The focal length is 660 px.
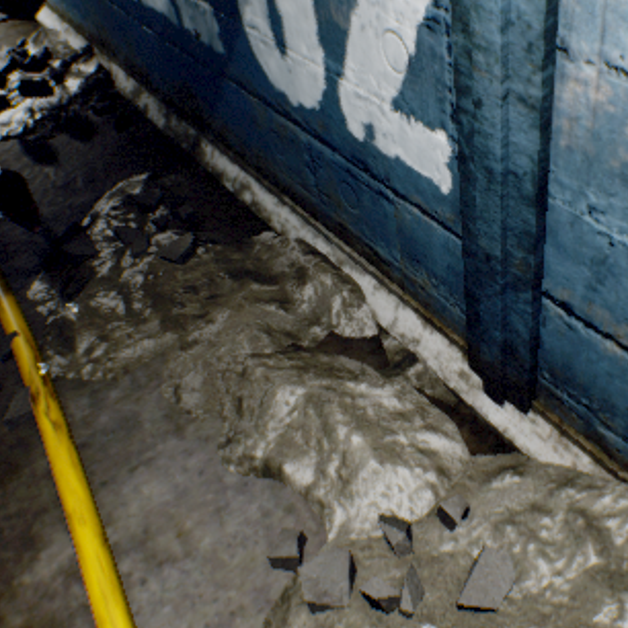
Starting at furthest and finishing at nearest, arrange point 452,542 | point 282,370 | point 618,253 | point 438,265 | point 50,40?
point 50,40 → point 282,370 → point 438,265 → point 452,542 → point 618,253

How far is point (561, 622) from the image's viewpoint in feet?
5.11

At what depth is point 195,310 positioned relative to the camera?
2.70m

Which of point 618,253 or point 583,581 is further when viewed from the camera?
point 583,581

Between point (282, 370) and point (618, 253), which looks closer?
point (618, 253)

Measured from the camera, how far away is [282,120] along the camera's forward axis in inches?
97.6

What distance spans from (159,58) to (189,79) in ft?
1.27

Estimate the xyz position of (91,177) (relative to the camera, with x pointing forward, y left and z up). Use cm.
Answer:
(360, 112, 72)

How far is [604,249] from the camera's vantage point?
1.32 metres

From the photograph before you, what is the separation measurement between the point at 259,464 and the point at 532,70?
4.76 feet

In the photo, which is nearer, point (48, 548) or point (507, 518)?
point (507, 518)

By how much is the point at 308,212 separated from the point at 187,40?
0.97 m

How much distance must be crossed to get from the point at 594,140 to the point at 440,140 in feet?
1.70

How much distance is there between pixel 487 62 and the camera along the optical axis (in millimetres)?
1244

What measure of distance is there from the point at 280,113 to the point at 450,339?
106 cm

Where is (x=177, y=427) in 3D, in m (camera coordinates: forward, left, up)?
(2.34, 0.43, -0.37)

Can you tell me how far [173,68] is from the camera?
3335 millimetres

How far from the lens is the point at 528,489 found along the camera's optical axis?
182cm

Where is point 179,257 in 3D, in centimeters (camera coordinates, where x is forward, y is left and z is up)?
(277, 52, 24)

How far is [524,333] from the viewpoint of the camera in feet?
5.60

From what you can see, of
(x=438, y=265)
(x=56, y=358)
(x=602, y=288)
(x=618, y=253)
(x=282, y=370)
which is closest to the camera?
(x=618, y=253)

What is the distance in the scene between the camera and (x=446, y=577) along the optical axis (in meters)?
1.68

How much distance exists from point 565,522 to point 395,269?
999 mm
